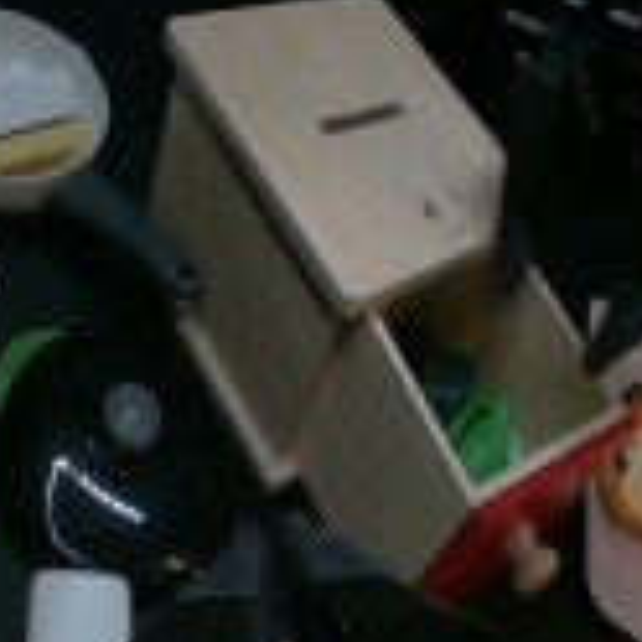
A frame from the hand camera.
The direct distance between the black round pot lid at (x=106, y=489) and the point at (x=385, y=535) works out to 140 millimeters.
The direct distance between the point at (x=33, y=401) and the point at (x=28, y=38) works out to 228 millimeters.
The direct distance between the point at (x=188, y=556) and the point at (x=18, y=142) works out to 222 millimeters.
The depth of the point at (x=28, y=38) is 541 millimeters.
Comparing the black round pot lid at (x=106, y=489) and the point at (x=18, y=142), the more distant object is the point at (x=18, y=142).
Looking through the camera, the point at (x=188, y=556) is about 389 millimeters away.
